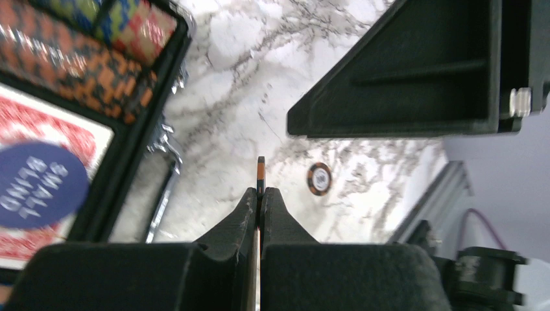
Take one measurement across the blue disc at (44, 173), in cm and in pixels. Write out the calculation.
Actual span ≈ 4.6 cm
Edges: (44, 143), (44, 226)
Span in pixels = 226 - 143 = 83 px
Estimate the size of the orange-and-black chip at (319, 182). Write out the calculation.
Actual span ≈ 3.9 cm
Edges: (319, 162), (319, 195)
Span in pixels = 195 - 162 = 33 px
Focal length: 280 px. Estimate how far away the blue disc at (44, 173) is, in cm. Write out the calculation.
Distance = focal length · actual span / span in pixels = 280 · 4.6 / 83 = 15.5 cm
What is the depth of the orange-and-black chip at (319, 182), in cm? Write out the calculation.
Distance = focal length · actual span / span in pixels = 280 · 3.9 / 33 = 33.1 cm
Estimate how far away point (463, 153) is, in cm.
60.2
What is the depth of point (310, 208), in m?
0.326
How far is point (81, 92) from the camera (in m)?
0.163
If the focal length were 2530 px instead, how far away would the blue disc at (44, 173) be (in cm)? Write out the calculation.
Distance = focal length · actual span / span in pixels = 2530 · 4.6 / 83 = 140.2 cm
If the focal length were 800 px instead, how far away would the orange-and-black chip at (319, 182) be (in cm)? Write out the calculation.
Distance = focal length · actual span / span in pixels = 800 · 3.9 / 33 = 94.5 cm
